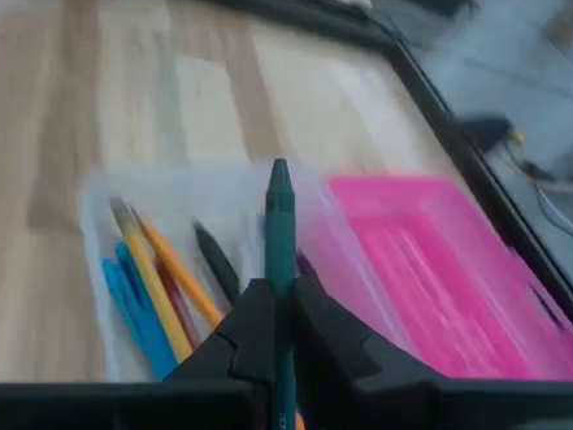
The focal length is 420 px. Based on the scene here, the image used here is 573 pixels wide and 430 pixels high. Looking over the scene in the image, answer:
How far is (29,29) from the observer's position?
0.274 meters

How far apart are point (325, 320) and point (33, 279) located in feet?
0.500

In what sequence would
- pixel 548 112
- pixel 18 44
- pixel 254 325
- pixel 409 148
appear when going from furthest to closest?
1. pixel 548 112
2. pixel 409 148
3. pixel 18 44
4. pixel 254 325

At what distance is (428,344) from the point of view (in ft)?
0.838

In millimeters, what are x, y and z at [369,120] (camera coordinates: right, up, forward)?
(76, 88, 406)

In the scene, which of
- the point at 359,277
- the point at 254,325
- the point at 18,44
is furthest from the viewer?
the point at 18,44

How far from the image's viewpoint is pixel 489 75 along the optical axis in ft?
11.140

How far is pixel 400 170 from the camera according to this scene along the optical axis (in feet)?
1.225

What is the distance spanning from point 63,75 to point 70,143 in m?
0.062

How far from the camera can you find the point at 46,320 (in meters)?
0.167

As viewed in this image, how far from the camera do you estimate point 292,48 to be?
428mm

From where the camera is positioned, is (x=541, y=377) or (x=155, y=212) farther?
(x=541, y=377)

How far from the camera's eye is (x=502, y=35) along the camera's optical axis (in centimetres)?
391.5

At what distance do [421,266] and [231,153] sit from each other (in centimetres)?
15.1

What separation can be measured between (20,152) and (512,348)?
31.5 cm

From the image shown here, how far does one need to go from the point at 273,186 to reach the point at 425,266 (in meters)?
0.218

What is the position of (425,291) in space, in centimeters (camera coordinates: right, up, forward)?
(8.9, -5.0, 28.4)

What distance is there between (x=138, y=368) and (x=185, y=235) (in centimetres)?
7.1

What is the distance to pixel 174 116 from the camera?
0.285 metres

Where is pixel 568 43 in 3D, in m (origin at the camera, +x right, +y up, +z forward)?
(2.306, 1.414, 3.788)

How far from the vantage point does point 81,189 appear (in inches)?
8.46

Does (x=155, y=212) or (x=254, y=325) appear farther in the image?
(x=155, y=212)
